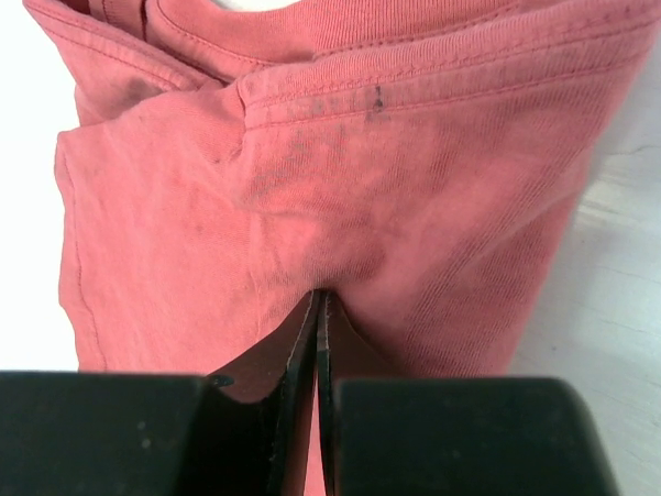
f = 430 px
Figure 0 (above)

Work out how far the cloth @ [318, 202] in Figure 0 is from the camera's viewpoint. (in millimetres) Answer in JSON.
{"value_mm": 134}
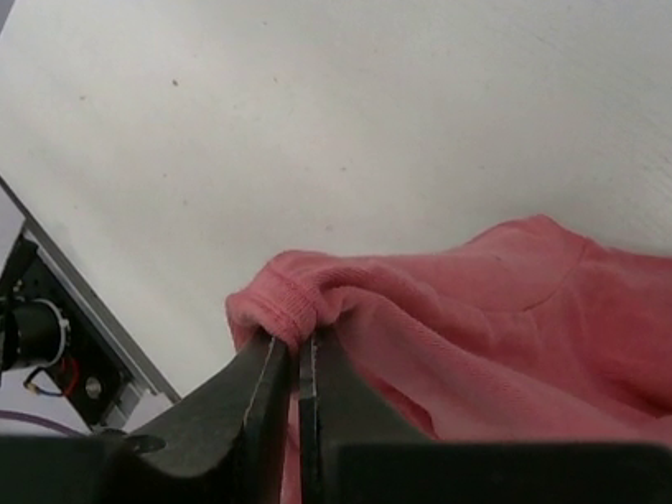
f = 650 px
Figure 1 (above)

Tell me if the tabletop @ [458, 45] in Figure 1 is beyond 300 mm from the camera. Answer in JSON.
{"value": true}
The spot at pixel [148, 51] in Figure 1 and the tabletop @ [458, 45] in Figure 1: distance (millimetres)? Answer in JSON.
{"value_mm": 289}
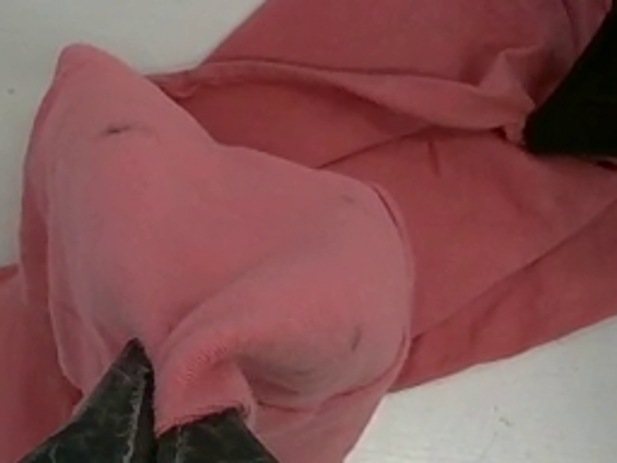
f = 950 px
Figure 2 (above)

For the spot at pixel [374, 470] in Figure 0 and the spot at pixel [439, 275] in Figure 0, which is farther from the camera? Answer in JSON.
{"value": "spot at pixel [439, 275] in Figure 0"}
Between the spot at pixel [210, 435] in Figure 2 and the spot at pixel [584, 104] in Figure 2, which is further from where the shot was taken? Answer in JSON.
{"value": "spot at pixel [584, 104] in Figure 2"}
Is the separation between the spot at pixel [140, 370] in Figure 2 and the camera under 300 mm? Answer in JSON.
{"value": true}
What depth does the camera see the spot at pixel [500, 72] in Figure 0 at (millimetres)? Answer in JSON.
{"value_mm": 101}
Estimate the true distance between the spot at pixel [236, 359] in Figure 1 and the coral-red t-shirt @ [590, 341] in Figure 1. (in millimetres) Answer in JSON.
{"value_mm": 296}
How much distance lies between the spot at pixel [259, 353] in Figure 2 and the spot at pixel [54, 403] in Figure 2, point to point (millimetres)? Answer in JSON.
{"value_mm": 288}
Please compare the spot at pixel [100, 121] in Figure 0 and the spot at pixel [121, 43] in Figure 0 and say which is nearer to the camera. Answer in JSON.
{"value": "spot at pixel [121, 43] in Figure 0"}
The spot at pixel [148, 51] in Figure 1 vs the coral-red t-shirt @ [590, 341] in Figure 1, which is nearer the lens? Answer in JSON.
{"value": "coral-red t-shirt @ [590, 341] in Figure 1"}
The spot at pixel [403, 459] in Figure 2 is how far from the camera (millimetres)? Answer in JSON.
{"value_mm": 457}
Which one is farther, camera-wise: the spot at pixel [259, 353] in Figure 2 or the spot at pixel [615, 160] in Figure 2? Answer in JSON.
{"value": "spot at pixel [615, 160] in Figure 2"}
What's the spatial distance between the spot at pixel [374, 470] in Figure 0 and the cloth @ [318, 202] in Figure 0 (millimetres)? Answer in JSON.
{"value_mm": 109}
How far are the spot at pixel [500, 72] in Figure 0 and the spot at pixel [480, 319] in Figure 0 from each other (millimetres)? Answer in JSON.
{"value_mm": 63}
